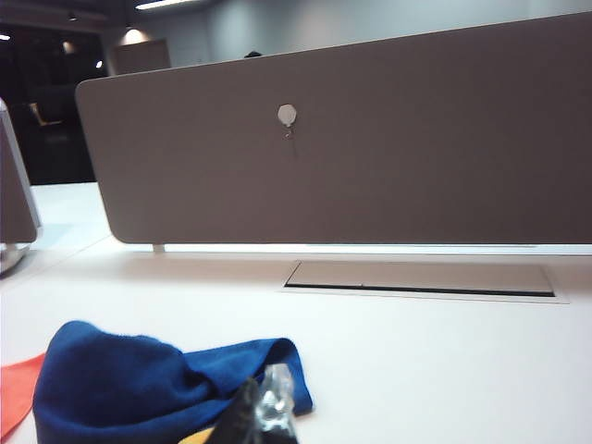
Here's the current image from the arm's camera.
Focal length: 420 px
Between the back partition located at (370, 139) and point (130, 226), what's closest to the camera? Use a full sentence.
Checking the back partition located at (370, 139) against point (130, 226), the one with less depth is the back partition located at (370, 139).
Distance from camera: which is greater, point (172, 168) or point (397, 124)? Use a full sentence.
Of the two, point (172, 168) and point (397, 124), the farther is point (172, 168).
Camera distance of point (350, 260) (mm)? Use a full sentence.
From where the picture was taken, point (350, 260) is about 725 mm away.
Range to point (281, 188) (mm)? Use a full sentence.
Seen from the camera, point (281, 188) lies at a depth of 738 mm.
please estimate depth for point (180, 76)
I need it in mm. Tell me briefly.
The depth of point (180, 76) is 716 mm.
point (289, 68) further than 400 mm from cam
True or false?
True
